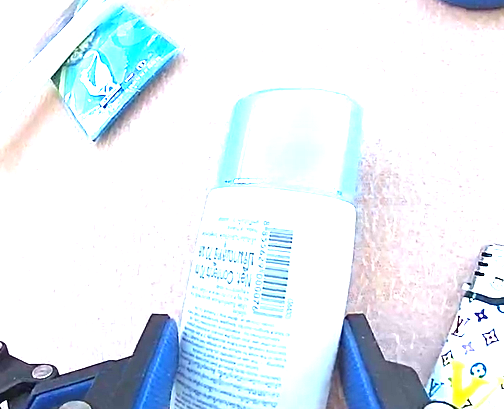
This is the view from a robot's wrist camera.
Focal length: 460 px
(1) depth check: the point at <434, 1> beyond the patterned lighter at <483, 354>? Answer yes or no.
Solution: Yes.
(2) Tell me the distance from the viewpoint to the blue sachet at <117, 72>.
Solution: 200 mm.
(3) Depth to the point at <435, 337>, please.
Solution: 118 mm.
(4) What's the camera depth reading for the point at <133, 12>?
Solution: 219 mm.
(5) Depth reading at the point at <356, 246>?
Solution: 137 mm.
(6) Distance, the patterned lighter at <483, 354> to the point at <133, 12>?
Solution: 219 mm.
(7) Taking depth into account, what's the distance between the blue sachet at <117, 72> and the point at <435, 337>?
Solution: 171 mm.
